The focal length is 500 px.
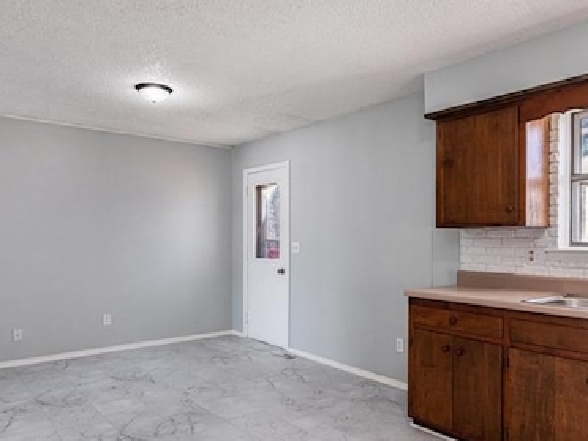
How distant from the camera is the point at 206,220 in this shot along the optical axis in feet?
20.6

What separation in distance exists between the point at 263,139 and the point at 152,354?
273 cm

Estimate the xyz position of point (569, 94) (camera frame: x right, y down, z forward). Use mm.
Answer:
(1557, -712, 2768)

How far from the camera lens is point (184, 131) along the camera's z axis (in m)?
5.66

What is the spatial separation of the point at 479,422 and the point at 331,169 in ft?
9.20

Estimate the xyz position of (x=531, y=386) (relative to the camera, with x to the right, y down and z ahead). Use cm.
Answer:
(128, 89, 261)

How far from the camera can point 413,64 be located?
3.42 meters

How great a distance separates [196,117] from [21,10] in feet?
7.70

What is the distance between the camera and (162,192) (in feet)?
19.4

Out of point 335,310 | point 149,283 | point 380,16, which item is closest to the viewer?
point 380,16

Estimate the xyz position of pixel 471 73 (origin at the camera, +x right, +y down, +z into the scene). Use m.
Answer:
(1.19, -0.98, 3.30)

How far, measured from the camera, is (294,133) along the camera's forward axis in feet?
18.0

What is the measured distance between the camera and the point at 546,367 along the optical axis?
255 cm

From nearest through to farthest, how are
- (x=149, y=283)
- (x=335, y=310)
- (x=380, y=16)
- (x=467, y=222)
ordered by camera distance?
(x=380, y=16) < (x=467, y=222) < (x=335, y=310) < (x=149, y=283)

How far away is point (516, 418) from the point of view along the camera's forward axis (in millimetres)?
2676

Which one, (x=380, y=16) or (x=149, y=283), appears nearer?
(x=380, y=16)

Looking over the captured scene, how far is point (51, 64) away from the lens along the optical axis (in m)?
3.51

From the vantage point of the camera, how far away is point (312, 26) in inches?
112

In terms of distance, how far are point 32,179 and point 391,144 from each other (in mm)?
3557

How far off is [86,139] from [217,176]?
1.61 m

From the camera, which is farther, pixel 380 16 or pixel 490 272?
pixel 490 272

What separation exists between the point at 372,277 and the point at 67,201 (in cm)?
325

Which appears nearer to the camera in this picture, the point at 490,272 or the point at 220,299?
the point at 490,272
